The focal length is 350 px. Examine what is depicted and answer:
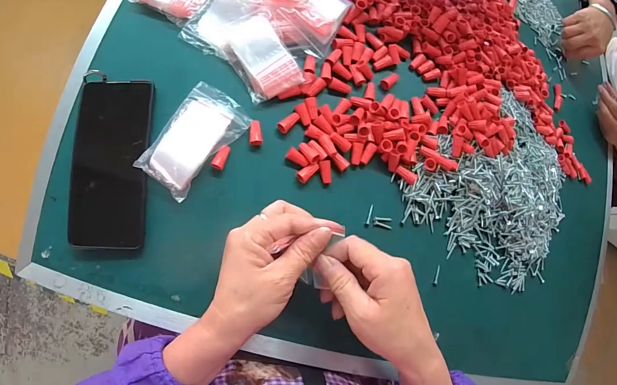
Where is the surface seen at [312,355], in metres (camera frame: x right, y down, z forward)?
(0.006, 0.161, 0.324)

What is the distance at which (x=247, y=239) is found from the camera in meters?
0.253

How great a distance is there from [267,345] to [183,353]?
0.328 ft

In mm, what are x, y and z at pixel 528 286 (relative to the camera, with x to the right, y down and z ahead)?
(292, 109, 385)

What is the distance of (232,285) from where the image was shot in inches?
9.53

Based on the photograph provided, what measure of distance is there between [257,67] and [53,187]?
9.13 inches

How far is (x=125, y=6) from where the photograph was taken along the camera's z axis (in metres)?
0.315

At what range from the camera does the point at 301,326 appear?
32.9cm

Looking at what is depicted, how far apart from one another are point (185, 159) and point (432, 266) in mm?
272

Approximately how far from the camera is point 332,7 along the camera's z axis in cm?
35.1

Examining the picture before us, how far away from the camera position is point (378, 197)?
35.3 centimetres

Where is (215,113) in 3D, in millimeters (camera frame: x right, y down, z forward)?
(-85, -76, 318)

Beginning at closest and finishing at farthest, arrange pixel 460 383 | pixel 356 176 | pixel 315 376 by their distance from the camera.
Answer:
pixel 460 383, pixel 315 376, pixel 356 176

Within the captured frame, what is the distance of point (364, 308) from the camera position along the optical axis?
9.73 inches

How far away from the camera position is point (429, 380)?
24.8 cm

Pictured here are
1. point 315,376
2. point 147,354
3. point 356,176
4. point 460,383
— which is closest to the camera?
point 147,354

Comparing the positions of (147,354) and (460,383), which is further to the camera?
(460,383)

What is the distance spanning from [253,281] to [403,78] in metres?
0.276

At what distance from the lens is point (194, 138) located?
0.304 meters

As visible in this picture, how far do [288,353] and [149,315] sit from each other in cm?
14.0

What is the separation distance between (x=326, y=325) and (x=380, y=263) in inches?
4.47
